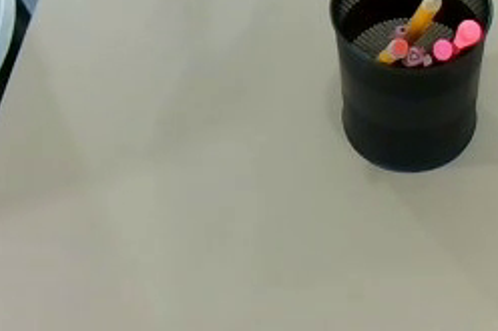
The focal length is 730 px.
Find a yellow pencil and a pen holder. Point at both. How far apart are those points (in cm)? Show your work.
Yellow pencil: pixel (430, 3), depth ≈ 35.7 cm
Pen holder: pixel (408, 117), depth ≈ 37.0 cm
Offset across the image ≈ 5.9 cm
Depth offset = 37.0 - 35.7 = 1.3 cm
Straight-line distance = √(offset across the image² + depth offset²) = √(5.9² + 1.3²) = 6.0 cm
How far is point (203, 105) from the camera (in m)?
0.470
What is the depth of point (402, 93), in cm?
35.2
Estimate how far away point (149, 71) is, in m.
0.495
